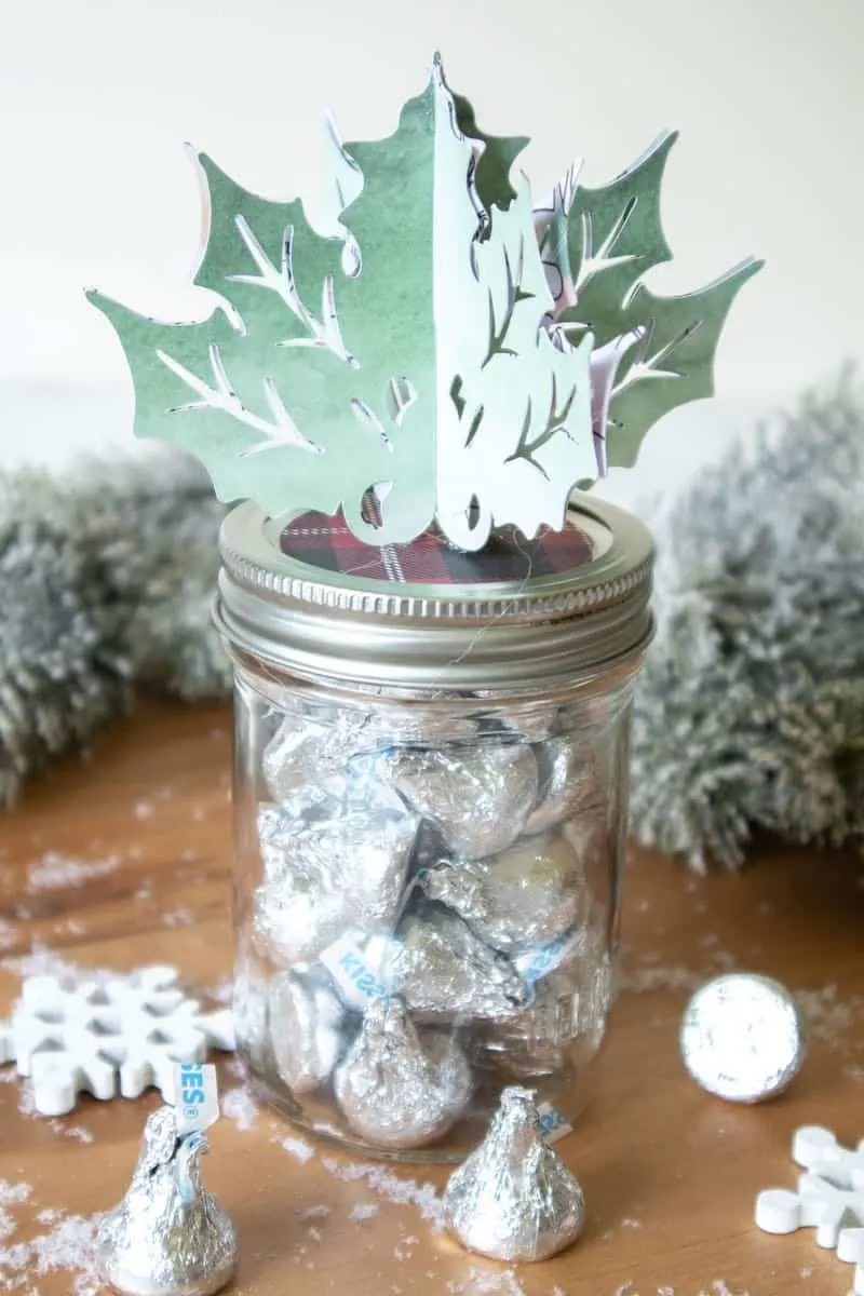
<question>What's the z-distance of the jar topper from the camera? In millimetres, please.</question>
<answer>364 millimetres</answer>
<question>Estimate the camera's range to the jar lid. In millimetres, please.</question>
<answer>363 millimetres</answer>
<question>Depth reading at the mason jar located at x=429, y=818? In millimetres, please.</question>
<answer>375 millimetres</answer>
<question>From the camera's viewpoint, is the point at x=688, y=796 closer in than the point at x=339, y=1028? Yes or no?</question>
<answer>No</answer>
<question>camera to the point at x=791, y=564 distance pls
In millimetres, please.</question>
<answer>501 millimetres</answer>
